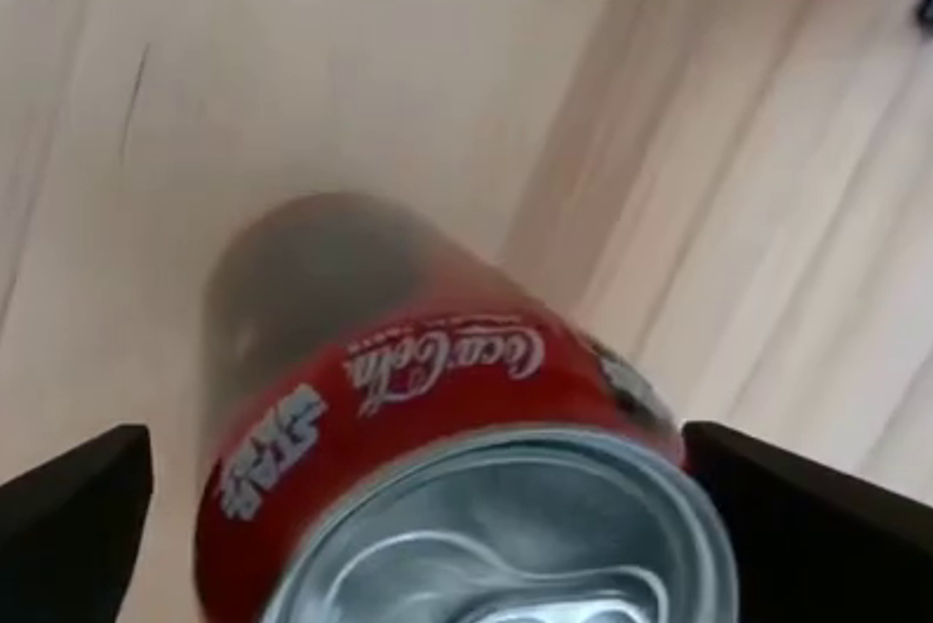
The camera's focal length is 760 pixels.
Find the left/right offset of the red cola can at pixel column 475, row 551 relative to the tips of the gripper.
0.3 cm right
